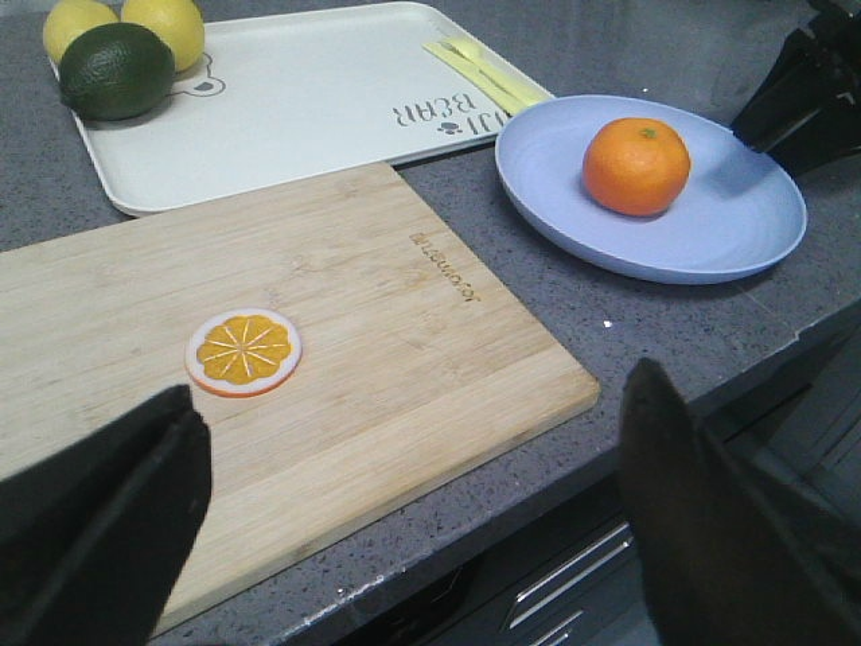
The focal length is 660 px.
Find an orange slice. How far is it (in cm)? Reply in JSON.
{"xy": [244, 353], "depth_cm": 33.8}
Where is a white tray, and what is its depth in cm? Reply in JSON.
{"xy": [312, 93], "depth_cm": 57.0}
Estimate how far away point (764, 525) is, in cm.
7.4
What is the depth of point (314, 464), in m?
0.30
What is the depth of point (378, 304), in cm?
37.9
